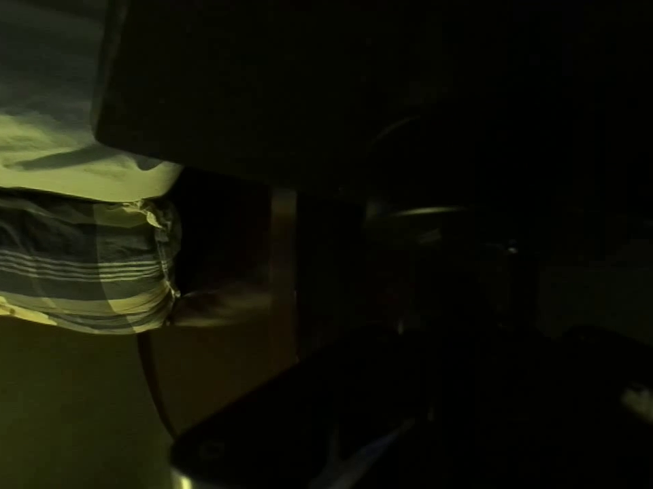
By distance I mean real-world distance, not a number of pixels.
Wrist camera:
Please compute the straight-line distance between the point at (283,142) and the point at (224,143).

Just about 25 mm.

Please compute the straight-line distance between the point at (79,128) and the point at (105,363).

Just about 2474 mm.

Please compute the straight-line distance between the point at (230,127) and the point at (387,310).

Just about 275 mm.

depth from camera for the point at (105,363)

Roughly 2586 mm.

